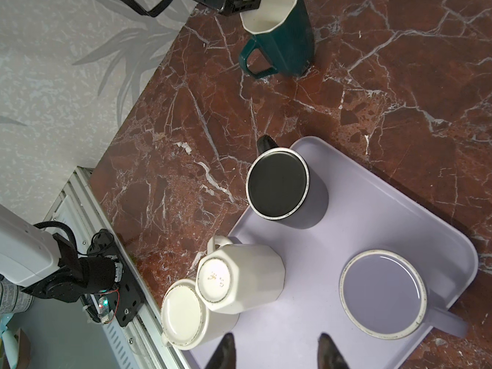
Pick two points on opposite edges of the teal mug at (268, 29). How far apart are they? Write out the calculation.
True size ≈ 9.4 cm
Opposite edges: (245, 29), (311, 29)
Apparent size = 311 − 245 = 66 px
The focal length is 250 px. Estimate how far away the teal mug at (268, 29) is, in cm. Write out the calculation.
Distance = focal length × true size ÷ apparent size = 250 × 9.4 ÷ 66 = 35.6 cm
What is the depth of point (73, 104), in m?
0.568
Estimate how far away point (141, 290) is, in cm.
47.4
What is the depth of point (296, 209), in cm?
26.7
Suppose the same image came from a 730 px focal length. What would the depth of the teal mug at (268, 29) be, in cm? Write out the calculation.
Distance = focal length × true size ÷ apparent size = 730 × 9.4 ÷ 66 = 104.0 cm
